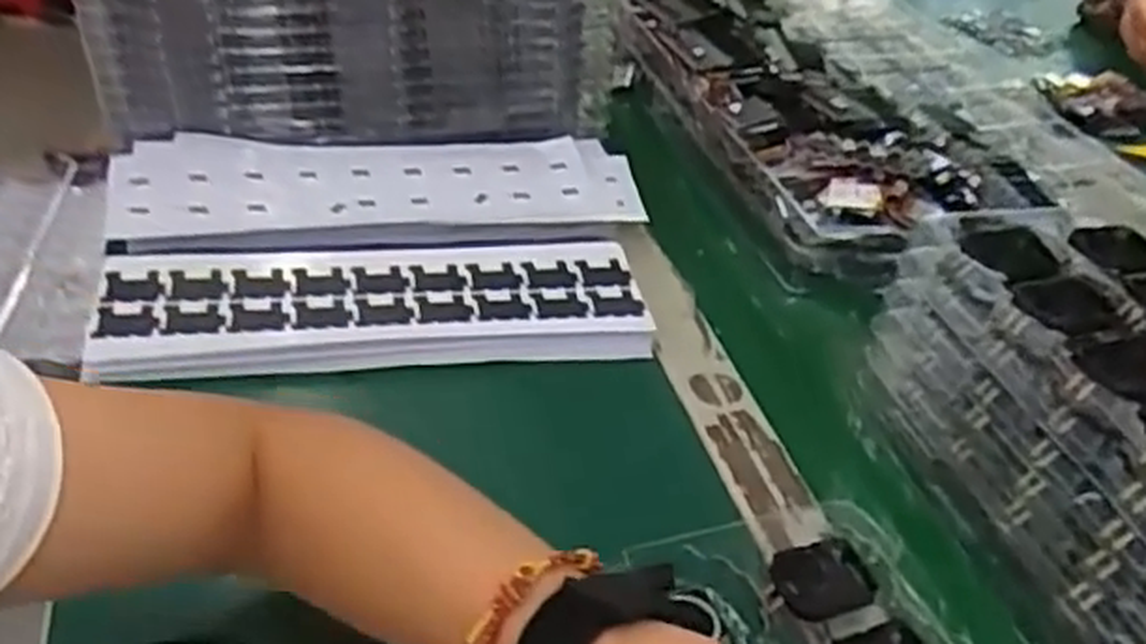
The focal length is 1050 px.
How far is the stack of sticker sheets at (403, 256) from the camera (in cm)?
63.7
